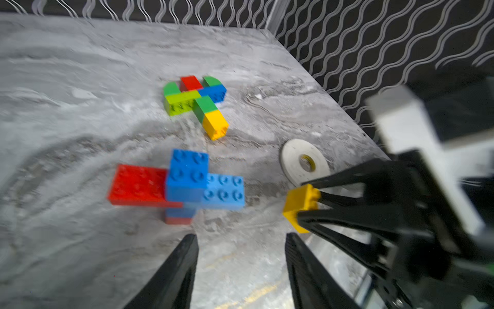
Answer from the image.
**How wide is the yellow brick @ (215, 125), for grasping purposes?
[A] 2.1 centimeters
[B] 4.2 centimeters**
B

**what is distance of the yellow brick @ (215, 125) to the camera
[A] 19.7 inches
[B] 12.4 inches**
B

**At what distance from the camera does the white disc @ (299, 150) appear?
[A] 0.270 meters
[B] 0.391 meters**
B

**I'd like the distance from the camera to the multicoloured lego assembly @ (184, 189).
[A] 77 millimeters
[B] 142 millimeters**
B

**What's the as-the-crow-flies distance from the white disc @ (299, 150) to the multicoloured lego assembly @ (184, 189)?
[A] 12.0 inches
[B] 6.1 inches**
A

